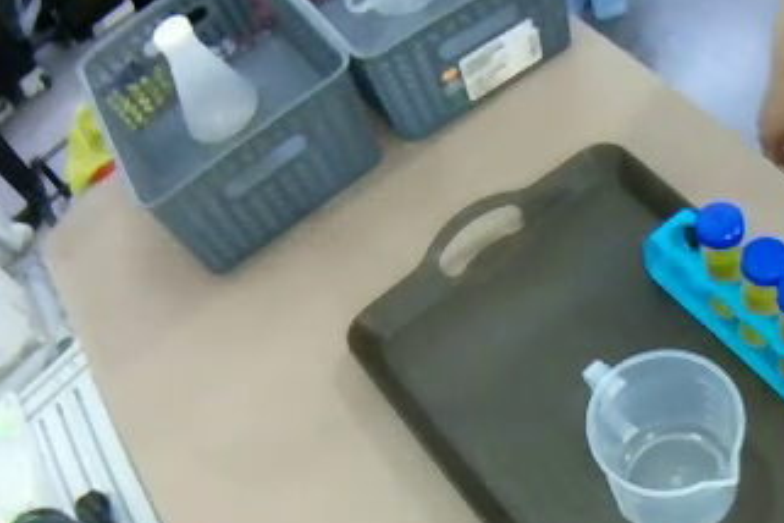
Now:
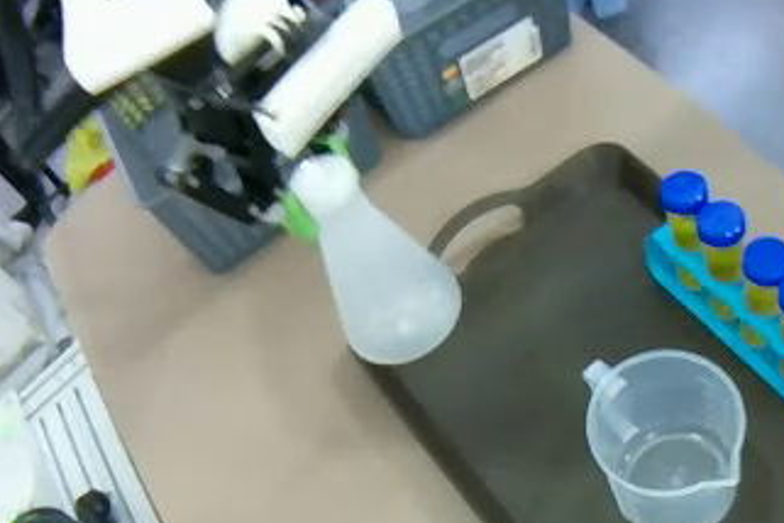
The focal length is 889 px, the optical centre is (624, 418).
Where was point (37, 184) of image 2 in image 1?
[38, 185]
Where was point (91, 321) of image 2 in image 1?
[92, 321]
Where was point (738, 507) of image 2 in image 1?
[738, 506]
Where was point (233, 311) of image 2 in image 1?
[232, 312]
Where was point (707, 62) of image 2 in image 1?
[706, 63]
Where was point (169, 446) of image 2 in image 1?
[169, 446]
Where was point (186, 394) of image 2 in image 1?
[186, 395]
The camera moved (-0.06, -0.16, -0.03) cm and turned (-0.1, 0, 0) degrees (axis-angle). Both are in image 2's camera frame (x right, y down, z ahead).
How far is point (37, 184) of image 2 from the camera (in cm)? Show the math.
Same point in image 1: (38, 185)
Lens distortion: too large to triangulate
Estimated depth ≈ 195.0 cm
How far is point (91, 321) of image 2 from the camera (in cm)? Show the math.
Same point in image 1: (92, 321)
Lens distortion: too large to triangulate
Estimated depth ≈ 77.6 cm
